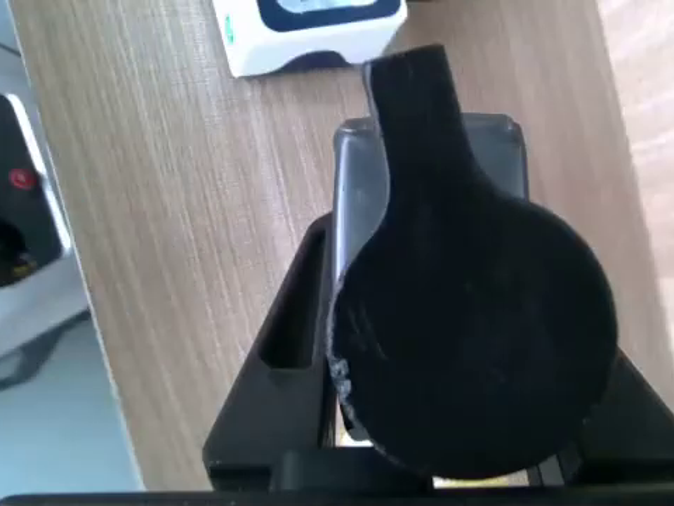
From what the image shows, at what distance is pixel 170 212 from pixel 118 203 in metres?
0.028

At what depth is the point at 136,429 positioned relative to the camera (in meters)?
0.269

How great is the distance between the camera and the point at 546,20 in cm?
37.7

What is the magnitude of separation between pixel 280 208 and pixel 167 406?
13.6 cm

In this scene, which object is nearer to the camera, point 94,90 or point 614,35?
point 94,90

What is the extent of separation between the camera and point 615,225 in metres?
0.388

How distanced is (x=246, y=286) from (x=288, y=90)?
0.432ft

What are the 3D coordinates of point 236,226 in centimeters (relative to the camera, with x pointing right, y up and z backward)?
(-6.2, 1.6, -29.2)

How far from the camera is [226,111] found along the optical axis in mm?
294

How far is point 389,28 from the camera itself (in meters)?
0.284

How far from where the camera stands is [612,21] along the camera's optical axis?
364 mm

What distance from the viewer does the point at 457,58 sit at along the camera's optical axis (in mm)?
349

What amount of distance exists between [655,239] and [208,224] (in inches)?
14.43

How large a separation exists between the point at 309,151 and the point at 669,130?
0.285 meters

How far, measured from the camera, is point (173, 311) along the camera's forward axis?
10.98 inches

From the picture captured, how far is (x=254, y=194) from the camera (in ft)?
0.974

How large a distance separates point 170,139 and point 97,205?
0.184 ft

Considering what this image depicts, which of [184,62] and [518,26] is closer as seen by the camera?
[184,62]

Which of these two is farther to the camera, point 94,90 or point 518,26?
point 518,26

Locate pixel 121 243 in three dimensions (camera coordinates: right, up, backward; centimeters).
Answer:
(-12.3, 0.5, -27.2)

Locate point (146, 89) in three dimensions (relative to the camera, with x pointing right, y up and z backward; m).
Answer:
(-0.113, 0.097, -0.280)
